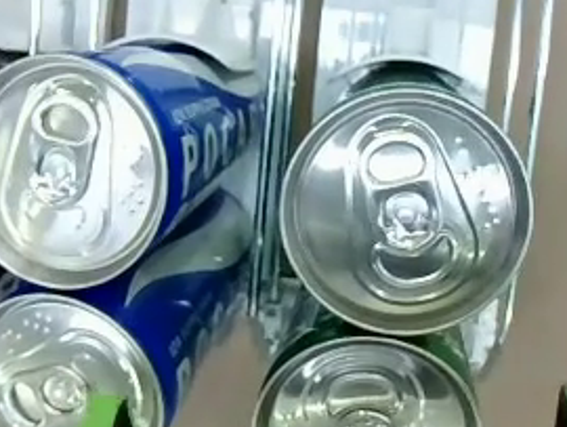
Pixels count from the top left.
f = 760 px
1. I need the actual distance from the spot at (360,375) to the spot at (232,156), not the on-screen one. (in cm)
approximately 9.4 centimetres
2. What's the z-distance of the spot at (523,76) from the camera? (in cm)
approximately 27.8 centimetres
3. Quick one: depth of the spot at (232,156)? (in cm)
approximately 23.2 centimetres
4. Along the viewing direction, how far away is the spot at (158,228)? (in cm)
approximately 16.2 centimetres
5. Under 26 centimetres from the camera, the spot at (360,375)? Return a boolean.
true
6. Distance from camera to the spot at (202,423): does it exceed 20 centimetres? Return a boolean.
true
